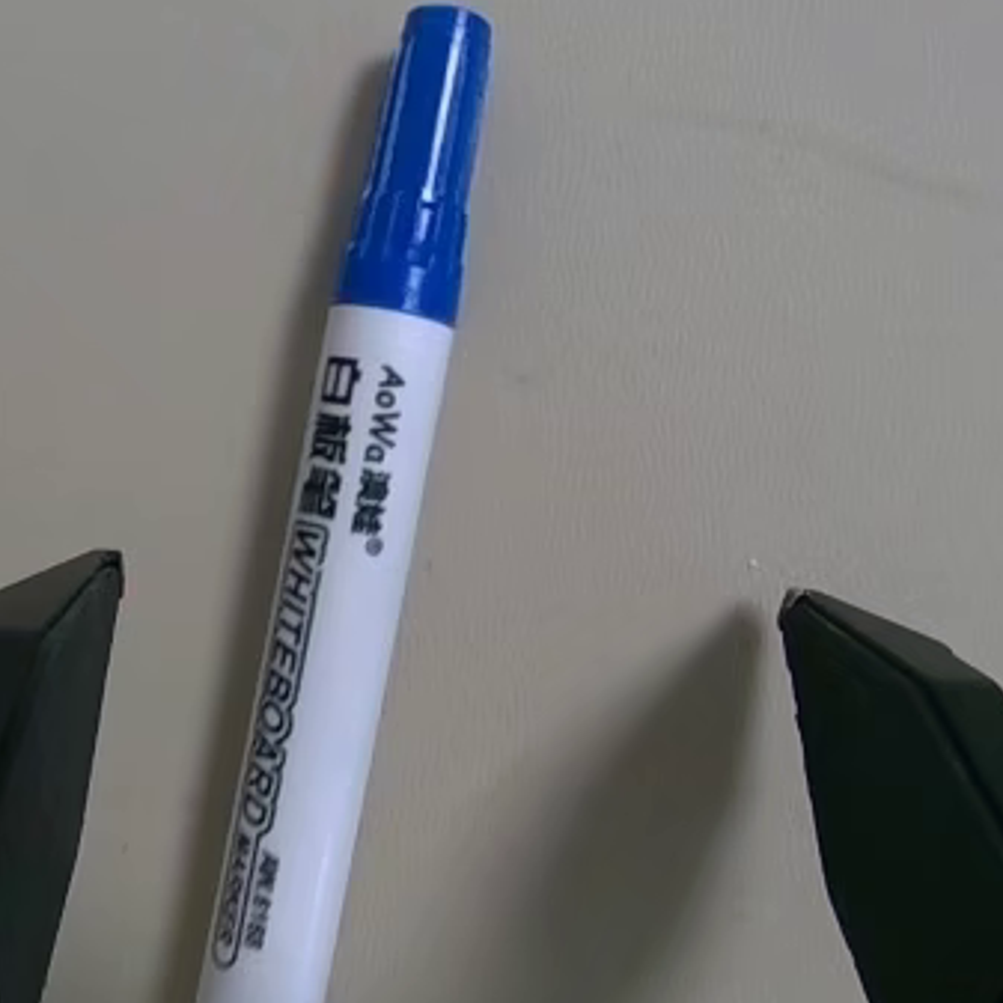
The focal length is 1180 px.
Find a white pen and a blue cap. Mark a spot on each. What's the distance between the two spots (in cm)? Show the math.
White pen: pixel (394, 316), depth ≈ 12.6 cm
Blue cap: pixel (406, 242), depth ≈ 12.5 cm
Offset in the image plane ≈ 0.8 cm
Depth offset = 12.6 - 12.5 = 0.1 cm
Total distance = sqrt(offset in the image plane^2 + depth offset^2) = sqrt(0.8^2 + 0.1^2) = 0.8 cm
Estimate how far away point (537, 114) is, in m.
0.14
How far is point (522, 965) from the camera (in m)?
0.14
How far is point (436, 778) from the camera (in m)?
0.14
